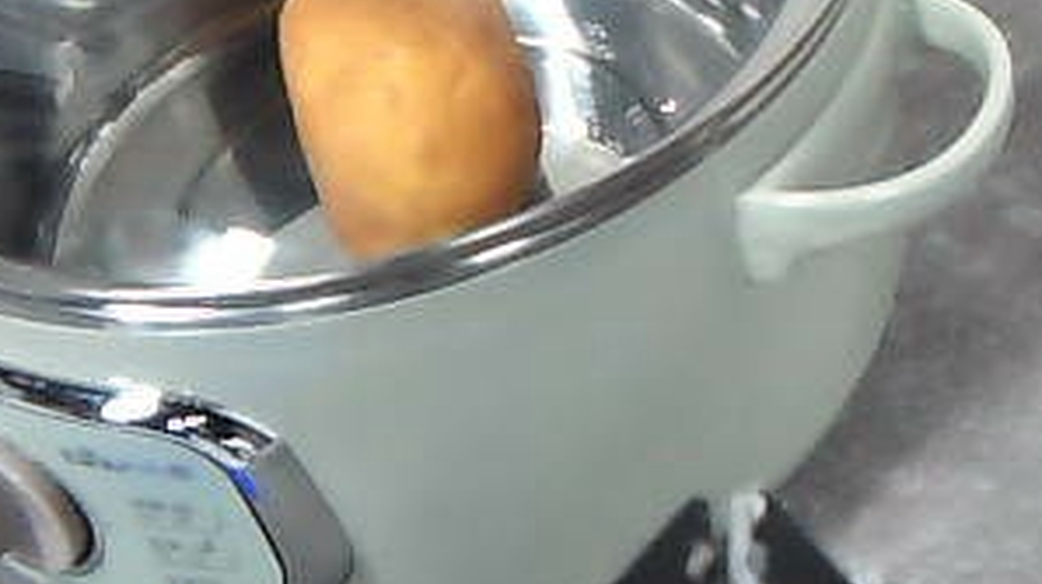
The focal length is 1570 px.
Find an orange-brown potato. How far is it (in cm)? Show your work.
Pixel: (403, 64)
Edges: (298, 121), (517, 49)
Apparent size = sqrt((517 - 298)^2 + (121 - 49)^2) = 231 px
Real size ≈ 5.2 cm
Depth = focal length * real size / apparent size = 1570 * 5.2 / 231 = 35.3 cm
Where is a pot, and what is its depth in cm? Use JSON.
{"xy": [208, 428], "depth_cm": 27.8}
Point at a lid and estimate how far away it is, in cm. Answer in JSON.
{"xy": [22, 82], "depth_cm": 38.0}
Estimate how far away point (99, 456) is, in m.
0.283
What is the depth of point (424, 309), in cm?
27.0
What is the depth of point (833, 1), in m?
0.305
